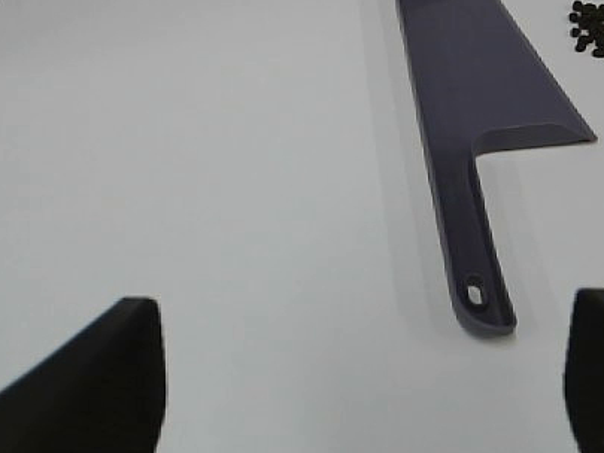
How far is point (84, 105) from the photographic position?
53.8cm

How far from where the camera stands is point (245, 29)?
0.57 m

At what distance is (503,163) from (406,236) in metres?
0.09

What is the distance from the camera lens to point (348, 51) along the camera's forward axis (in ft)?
1.78

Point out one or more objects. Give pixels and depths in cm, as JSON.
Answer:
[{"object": "purple-grey dustpan", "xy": [476, 88], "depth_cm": 50.2}]

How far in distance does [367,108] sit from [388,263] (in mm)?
130

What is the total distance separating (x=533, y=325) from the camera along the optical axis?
15.41 inches

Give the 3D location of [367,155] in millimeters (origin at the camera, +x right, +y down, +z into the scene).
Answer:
(43, -46, 479)

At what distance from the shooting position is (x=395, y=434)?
367 millimetres

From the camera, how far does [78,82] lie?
55.3 cm

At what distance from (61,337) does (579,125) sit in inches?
13.41

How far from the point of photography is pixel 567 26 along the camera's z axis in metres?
0.53

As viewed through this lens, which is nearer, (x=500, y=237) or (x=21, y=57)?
(x=500, y=237)

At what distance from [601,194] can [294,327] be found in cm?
20.2

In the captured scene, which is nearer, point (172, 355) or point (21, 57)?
point (172, 355)

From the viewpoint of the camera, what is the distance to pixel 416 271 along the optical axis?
0.42m

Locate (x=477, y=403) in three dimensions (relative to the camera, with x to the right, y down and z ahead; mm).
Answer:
(87, 87, 371)

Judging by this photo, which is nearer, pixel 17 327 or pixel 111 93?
pixel 17 327
